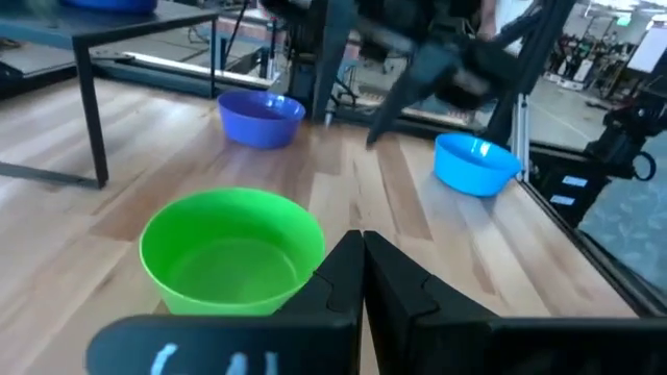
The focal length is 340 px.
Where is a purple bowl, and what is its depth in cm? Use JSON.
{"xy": [257, 107], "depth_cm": 51.7}
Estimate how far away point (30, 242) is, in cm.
24.8
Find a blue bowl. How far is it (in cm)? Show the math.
Position in the image: (469, 170)
Edge pixels: (434, 152), (509, 179)
Size in the image = sqrt((509 - 434)^2 + (179 - 152)^2) = 80 px
True size: about 10.1 cm
Depth = focal length * true size / size in the image = 340 * 10.1 / 80 = 42.9 cm
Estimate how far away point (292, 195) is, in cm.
37.3
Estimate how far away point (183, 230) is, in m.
0.250
